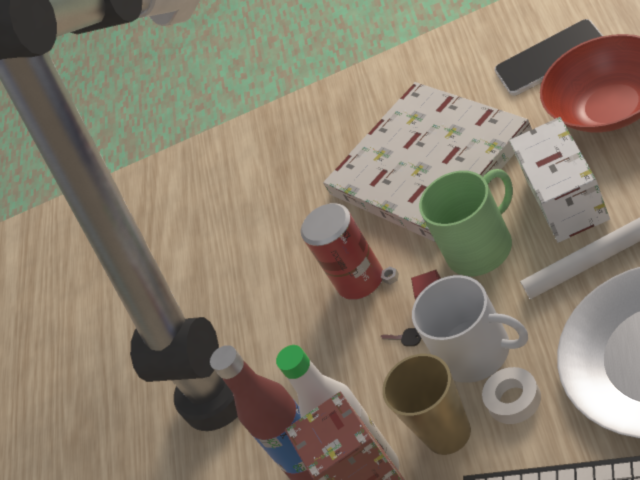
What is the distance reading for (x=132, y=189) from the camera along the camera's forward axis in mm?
1828

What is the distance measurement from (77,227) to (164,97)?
1886mm

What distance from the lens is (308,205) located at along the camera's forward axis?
163.6cm

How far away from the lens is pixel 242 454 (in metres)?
1.40

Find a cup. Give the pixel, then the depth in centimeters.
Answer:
(421, 392), 128.8 centimeters

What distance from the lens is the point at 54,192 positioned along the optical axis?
3572 mm

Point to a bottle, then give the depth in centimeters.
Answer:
[262,409], 122.3 centimeters

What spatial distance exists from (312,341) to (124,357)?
0.945ft

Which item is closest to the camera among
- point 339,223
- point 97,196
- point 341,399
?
point 341,399

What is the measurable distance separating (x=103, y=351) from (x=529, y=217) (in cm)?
61.6

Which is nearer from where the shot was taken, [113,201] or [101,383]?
[113,201]

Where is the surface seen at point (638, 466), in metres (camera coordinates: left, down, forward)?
(-0.319, 0.227, 1.163)

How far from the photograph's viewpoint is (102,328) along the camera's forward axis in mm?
1649

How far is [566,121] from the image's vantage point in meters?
1.50

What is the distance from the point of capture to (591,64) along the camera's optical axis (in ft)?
5.08

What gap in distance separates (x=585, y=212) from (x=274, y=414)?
0.45 meters

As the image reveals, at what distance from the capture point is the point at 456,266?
4.686ft

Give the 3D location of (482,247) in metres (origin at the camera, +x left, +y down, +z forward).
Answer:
(-0.195, 0.009, 1.393)

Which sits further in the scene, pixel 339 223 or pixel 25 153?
pixel 25 153
